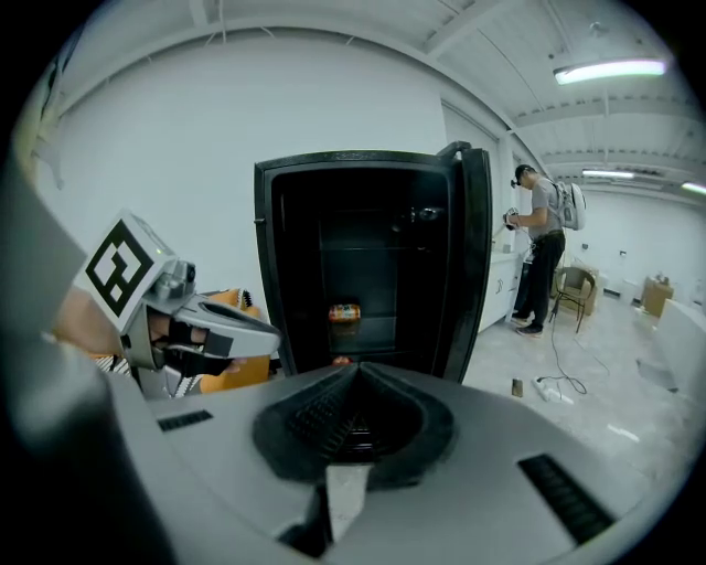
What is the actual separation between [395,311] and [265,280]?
49.7 cm

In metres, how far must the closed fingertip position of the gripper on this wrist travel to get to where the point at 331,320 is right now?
0.490

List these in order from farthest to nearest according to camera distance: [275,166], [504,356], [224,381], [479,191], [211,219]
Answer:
[504,356] → [211,219] → [224,381] → [275,166] → [479,191]

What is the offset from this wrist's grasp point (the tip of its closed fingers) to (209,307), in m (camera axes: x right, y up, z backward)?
(-0.147, 0.027, -0.032)

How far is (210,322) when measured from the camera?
0.342ft

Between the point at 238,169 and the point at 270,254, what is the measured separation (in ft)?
2.763

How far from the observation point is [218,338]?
10.9 centimetres

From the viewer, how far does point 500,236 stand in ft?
4.275

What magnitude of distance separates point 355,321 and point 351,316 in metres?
0.044

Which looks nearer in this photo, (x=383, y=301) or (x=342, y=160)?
(x=342, y=160)

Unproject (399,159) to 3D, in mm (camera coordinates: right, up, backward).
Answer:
(73, 206, -238)

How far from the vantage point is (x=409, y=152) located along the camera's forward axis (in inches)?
9.21

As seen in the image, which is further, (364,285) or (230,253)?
(230,253)

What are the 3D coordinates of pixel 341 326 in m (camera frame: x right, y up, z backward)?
(-0.058, -0.167, -0.615)

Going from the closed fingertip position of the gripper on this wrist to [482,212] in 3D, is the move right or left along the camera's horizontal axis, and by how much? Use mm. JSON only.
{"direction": "right", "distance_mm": 201}

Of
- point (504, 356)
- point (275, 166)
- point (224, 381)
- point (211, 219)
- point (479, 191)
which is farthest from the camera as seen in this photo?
point (504, 356)

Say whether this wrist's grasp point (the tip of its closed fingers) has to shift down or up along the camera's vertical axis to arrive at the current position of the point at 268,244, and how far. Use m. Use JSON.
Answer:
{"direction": "up", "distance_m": 0.121}

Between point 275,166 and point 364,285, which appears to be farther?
point 364,285

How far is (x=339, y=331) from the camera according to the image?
0.622m

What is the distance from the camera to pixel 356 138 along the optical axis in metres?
0.815

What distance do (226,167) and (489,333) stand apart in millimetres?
2349

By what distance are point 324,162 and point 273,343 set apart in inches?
10.86

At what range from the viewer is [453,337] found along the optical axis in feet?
0.916

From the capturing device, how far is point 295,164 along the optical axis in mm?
239

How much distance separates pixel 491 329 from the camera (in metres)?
1.342

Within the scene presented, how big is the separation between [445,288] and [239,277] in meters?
1.028

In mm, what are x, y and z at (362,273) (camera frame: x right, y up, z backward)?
(21, 32, -605)
